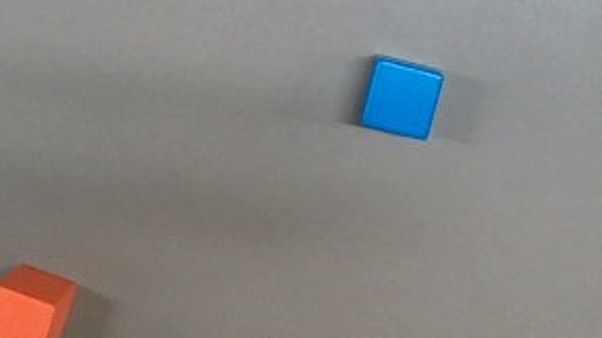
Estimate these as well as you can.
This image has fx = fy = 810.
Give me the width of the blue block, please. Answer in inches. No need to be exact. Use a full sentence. The blue block is roughly 2 inches across.
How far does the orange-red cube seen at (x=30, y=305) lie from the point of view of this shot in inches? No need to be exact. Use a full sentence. The photo places the orange-red cube seen at (x=30, y=305) at a depth of 24 inches.
